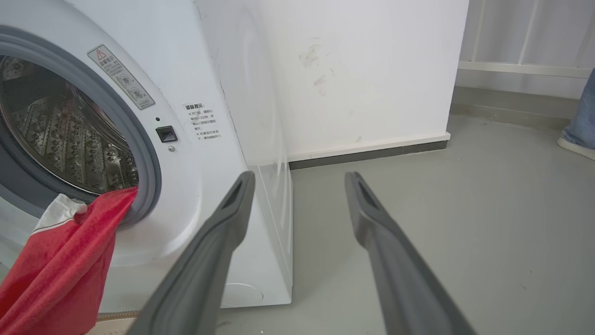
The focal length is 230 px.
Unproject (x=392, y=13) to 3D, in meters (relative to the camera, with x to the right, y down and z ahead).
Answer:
(0.299, -0.468, 0.701)

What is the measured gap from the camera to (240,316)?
0.556 meters

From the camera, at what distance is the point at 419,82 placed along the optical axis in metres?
0.821

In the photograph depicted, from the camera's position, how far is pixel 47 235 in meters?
0.337

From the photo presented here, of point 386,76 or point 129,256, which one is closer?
point 129,256

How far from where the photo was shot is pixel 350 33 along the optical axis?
0.741 metres

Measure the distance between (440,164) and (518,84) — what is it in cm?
86.3

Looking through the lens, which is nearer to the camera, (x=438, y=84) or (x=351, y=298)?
(x=351, y=298)

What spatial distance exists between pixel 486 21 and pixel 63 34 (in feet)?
5.033

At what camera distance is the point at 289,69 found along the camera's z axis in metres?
0.810

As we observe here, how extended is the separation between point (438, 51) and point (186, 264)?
0.952 metres

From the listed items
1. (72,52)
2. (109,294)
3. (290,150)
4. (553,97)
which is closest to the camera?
(72,52)

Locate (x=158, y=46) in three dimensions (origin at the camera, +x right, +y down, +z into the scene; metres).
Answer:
(-0.143, -0.123, 0.237)

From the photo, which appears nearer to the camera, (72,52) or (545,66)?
(72,52)

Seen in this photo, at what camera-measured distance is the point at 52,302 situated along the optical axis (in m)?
0.256

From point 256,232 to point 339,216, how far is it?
440mm

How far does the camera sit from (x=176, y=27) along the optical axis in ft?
0.747

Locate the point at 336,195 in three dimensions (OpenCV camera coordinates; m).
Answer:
(0.153, 0.117, 0.864)

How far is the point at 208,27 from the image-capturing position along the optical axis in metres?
0.243

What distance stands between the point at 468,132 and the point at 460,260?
0.736m

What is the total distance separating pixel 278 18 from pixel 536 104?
1306 mm

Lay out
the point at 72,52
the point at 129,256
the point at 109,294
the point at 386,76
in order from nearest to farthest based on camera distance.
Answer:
the point at 72,52
the point at 129,256
the point at 109,294
the point at 386,76

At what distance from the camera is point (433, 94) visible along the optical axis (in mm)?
844
